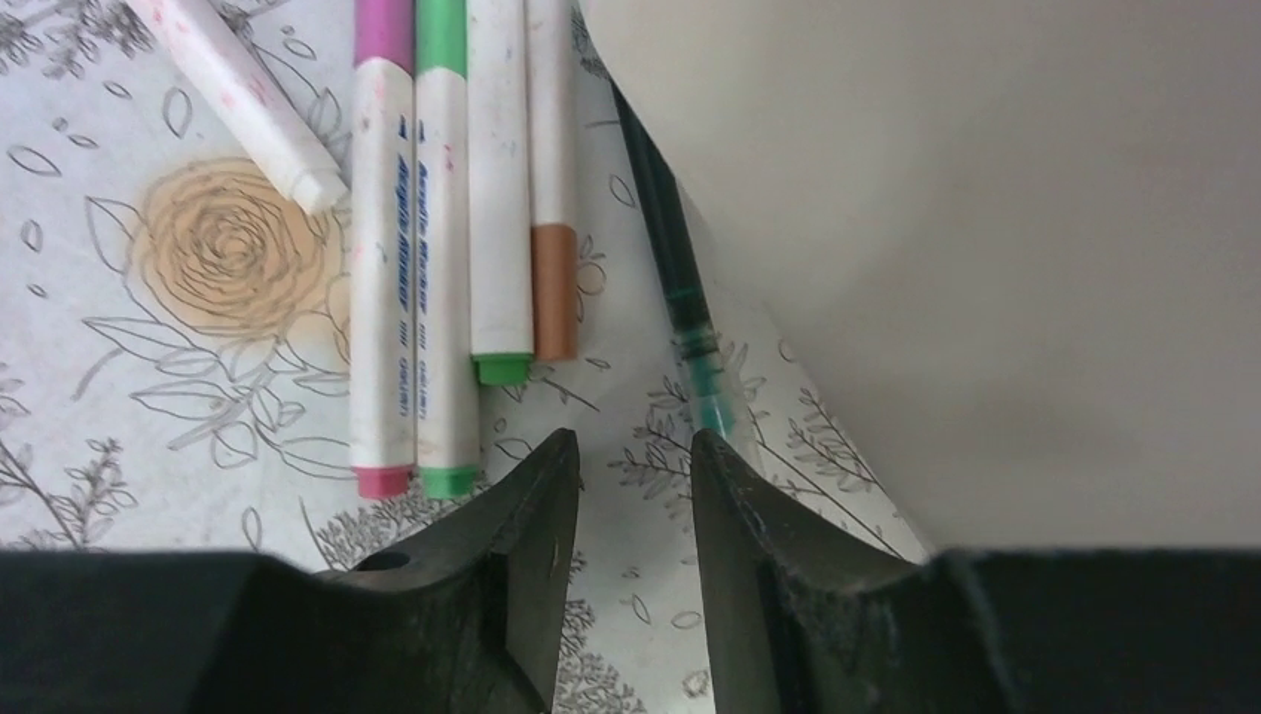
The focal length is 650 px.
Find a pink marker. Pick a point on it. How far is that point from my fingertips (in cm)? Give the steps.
Where the fingertips would meet: pixel (633, 443), depth ~ 14.9 cm
Pink marker: pixel (382, 348), depth ~ 13.3 cm
Forward = object depth - fingertip depth = 13.3 - 14.9 = -1.6 cm
Right of the fingertips ~ -5.2 cm
Down from the fingertips ~ -2.2 cm
Straight-line distance = sqrt(forward**2 + right**2 + down**2) = sqrt((-1.6)**2 + (-5.2)**2 + (-2.2)**2) = 5.9 cm
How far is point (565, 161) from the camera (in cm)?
14.7
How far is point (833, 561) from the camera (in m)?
0.073
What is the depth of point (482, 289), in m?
0.138
